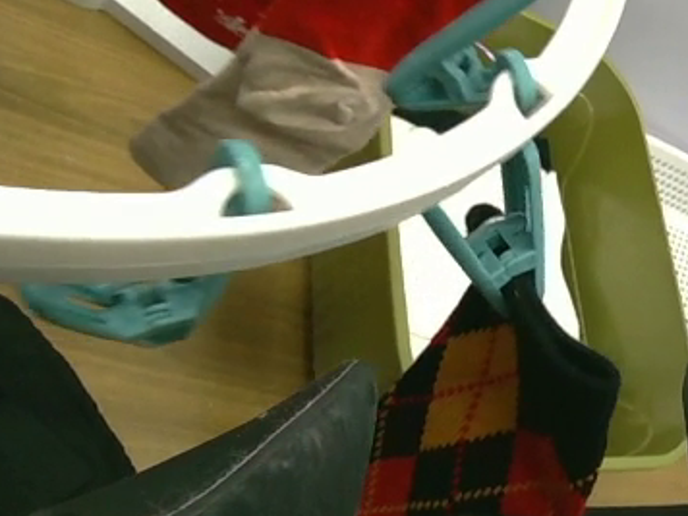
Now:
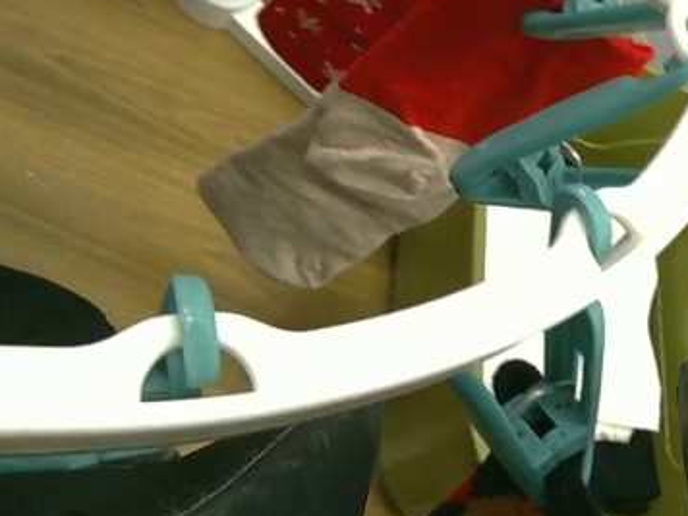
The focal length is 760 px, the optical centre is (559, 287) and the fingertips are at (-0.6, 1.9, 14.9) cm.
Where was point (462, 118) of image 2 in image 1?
[377, 46]
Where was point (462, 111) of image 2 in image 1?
[376, 39]
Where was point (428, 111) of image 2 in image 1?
[345, 43]
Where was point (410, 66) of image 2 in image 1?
[324, 3]
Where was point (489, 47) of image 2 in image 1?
out of view
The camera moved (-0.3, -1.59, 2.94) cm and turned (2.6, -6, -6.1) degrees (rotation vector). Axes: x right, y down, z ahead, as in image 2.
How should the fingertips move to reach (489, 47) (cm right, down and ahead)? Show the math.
In image 1: out of view, so can't triangulate
Depth by eye ≈ 23.7 cm
Right of the camera = (x - centre x) × depth / focal length = (489 - 559) × 23.7 / 760 = -2.2 cm
Down from the camera = (y - centre y) × depth / focal length = (47 - 287) × 23.7 / 760 = -7.5 cm
Offset = (right, down, depth) - fingertips = (-2.2, -7.5, 23.7) - (-0.6, 1.9, 14.9) = (-1.6, -9.4, 8.8) cm
If I closed now, would that point be between the fingertips? no
